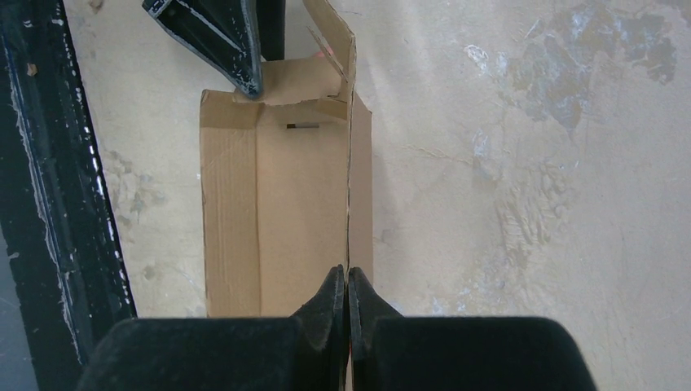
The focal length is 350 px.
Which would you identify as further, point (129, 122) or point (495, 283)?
point (129, 122)

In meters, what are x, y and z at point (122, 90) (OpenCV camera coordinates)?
(-0.226, -0.108, 0.346)

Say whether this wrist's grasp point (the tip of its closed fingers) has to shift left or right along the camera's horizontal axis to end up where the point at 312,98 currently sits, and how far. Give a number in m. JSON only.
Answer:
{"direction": "left", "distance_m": 0.030}

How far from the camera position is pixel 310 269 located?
319 mm

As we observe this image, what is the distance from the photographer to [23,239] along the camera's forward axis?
0.349 m

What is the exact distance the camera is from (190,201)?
340mm

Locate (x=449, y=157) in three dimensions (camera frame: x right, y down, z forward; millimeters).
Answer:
(87, -37, 315)

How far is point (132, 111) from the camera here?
345 mm

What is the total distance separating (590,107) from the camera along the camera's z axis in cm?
30.2

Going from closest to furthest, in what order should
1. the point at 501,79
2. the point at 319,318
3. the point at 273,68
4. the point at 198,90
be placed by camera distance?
1. the point at 319,318
2. the point at 273,68
3. the point at 501,79
4. the point at 198,90

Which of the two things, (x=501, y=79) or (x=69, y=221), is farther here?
(x=69, y=221)

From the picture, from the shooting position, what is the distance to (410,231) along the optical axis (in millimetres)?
319

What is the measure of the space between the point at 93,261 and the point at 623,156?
0.502 m

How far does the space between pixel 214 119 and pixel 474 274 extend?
267 mm

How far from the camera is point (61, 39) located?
13.74 inches

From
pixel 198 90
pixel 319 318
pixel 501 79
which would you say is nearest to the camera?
pixel 319 318

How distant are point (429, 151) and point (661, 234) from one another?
0.683ft

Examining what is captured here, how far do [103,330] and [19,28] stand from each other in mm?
312

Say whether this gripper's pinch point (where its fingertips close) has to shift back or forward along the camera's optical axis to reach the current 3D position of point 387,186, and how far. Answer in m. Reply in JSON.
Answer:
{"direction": "forward", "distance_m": 0.174}

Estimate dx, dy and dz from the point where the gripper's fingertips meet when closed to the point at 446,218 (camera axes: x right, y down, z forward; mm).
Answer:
(87, -19, 169)

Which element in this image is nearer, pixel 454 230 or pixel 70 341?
pixel 454 230

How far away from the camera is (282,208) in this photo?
32.0 centimetres

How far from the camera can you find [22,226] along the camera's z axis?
349 mm

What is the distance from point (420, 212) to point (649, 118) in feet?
0.688

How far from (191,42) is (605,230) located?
1.173 feet

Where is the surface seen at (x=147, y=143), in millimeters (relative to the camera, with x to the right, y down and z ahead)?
(-199, -55, 343)

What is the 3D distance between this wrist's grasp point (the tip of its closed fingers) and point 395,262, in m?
0.181
